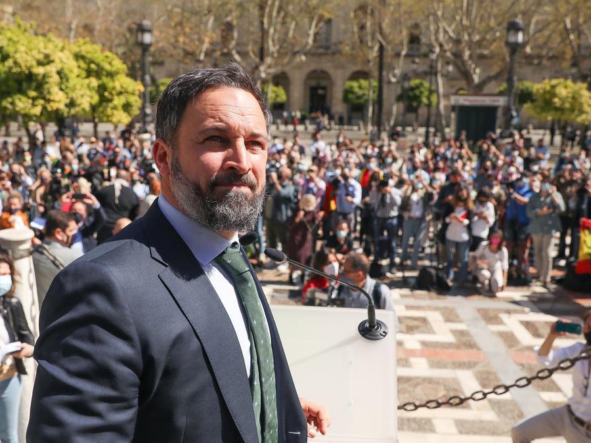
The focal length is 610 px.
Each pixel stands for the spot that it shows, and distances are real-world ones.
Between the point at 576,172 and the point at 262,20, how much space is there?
73.1 feet

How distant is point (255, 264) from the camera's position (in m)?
9.84

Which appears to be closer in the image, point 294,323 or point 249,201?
point 249,201

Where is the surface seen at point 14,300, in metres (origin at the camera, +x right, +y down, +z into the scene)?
(-1.80, 0.50, 3.94)

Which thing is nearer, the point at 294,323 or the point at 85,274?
the point at 85,274

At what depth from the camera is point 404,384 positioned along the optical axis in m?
6.00

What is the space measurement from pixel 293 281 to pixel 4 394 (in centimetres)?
565

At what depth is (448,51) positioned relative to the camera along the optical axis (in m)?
30.5

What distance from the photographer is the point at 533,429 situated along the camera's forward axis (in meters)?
4.15

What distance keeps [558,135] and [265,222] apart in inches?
1387

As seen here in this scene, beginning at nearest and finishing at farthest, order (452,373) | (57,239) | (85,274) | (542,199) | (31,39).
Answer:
(85,274) < (57,239) < (452,373) < (542,199) < (31,39)

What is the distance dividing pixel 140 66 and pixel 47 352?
128 ft

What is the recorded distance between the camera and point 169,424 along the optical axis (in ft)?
4.28

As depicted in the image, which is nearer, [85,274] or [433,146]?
[85,274]

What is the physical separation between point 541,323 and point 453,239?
5.93 ft

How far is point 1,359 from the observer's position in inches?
146

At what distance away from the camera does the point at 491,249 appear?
347 inches

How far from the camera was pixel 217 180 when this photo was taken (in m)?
1.45

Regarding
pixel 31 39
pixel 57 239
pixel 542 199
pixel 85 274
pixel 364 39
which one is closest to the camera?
pixel 85 274

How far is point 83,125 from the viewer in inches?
1688

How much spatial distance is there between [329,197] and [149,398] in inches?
334

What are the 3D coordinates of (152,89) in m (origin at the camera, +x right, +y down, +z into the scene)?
(-9.07, -8.39, 39.00)

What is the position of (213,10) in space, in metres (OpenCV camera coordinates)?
(-4.40, -11.30, 32.76)
